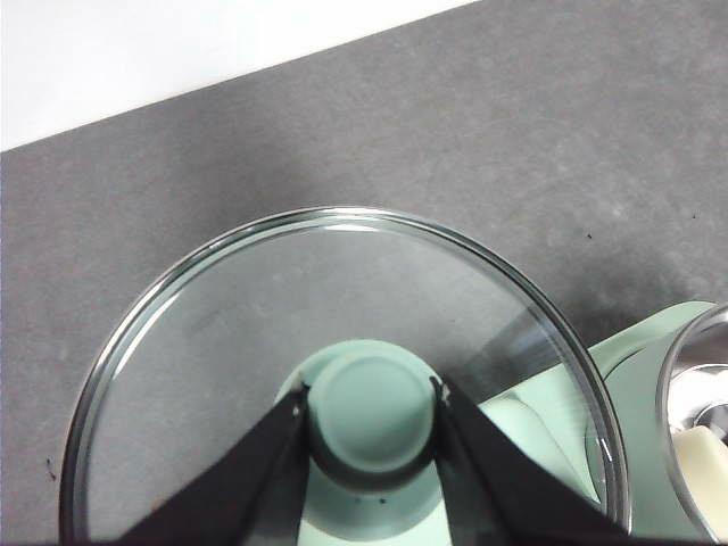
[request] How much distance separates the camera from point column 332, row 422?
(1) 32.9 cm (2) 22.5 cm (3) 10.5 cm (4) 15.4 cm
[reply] (3)
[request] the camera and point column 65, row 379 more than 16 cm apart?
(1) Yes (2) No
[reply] (1)
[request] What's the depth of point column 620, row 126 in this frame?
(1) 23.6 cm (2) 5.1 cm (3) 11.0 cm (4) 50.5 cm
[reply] (4)
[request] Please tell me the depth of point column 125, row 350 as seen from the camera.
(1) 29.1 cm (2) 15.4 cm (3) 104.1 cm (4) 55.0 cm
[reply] (2)
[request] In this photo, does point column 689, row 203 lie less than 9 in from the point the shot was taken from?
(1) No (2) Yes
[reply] (1)
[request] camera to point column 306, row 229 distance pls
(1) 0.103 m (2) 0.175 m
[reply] (2)
